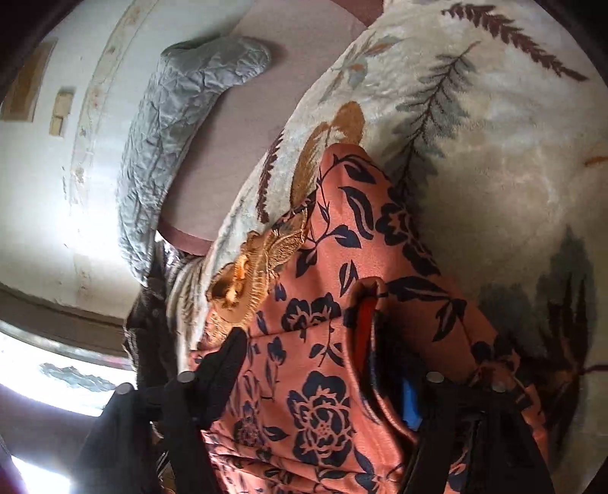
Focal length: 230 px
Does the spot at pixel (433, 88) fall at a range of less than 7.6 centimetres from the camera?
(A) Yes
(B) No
B
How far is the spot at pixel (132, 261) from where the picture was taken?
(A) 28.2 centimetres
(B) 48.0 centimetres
B
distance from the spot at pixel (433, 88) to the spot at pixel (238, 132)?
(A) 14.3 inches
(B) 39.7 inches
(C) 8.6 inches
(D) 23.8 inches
A
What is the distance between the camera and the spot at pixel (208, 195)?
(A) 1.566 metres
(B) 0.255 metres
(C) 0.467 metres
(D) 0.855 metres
C
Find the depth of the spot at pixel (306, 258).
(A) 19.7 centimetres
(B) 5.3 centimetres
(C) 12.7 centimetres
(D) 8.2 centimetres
A
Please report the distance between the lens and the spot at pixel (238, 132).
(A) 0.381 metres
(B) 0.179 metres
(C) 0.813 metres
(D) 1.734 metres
A
